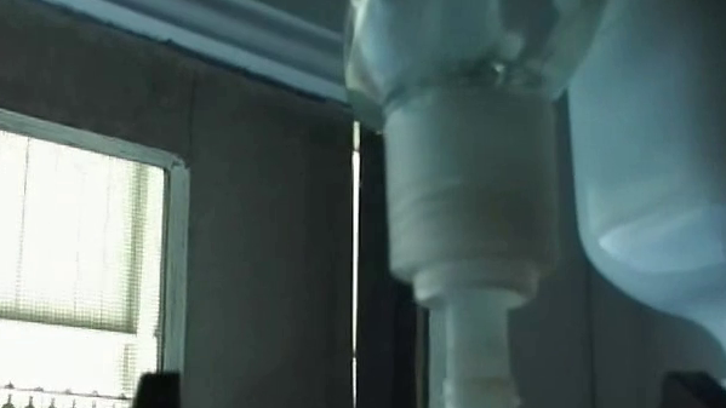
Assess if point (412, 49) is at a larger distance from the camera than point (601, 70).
No

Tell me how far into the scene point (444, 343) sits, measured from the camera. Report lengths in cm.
Looking through the camera, point (444, 343) is about 14.1 cm away.

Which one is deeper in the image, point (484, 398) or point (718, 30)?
Depth comparison of point (718, 30) and point (484, 398): the farther is point (718, 30).

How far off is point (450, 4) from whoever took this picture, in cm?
From where the picture was taken, point (450, 4) is about 14.5 cm away.

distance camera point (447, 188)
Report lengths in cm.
In this image, the depth of point (447, 188) is roughly 14.1 cm.

